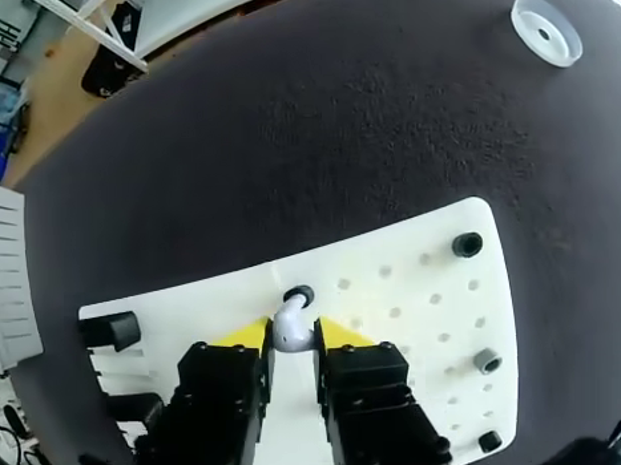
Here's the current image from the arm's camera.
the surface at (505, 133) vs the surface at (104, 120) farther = The surface at (104, 120).
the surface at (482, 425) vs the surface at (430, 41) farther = The surface at (430, 41).
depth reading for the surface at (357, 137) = 5.4 in.
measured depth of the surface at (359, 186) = 5.4 in.
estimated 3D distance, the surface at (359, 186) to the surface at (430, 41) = 4.1 in.
